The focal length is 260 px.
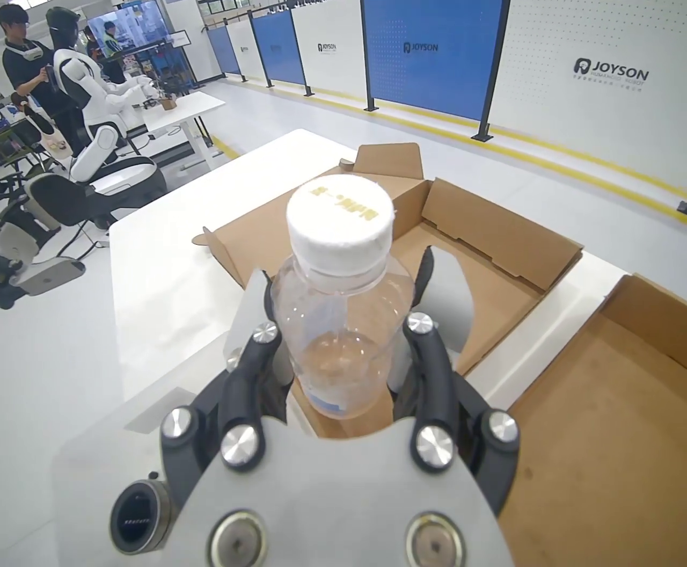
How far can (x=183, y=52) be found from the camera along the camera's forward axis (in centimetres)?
511.4

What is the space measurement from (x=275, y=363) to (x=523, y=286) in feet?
1.111

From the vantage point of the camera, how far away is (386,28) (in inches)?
91.28

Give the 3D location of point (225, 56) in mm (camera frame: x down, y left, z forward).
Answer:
(-4665, 2528, 5242)

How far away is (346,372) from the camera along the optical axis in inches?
4.18

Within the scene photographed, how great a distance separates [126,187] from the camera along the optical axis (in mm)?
1983

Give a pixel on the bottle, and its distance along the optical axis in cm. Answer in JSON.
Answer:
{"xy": [343, 316], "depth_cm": 9.6}

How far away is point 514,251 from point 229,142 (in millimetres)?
3664

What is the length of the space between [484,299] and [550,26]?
7.212 ft

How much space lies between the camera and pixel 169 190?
243.7 centimetres

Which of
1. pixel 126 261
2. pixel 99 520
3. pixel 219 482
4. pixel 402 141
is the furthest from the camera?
pixel 402 141

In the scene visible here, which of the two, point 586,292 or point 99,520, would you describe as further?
point 586,292

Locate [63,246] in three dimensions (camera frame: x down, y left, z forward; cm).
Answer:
(-23.1, 241.9, 204.9)

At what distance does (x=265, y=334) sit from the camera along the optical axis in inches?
3.44

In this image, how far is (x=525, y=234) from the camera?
0.299 m

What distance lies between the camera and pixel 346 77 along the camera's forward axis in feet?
10.349

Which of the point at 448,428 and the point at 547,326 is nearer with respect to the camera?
the point at 448,428

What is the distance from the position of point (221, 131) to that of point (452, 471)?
4326 mm
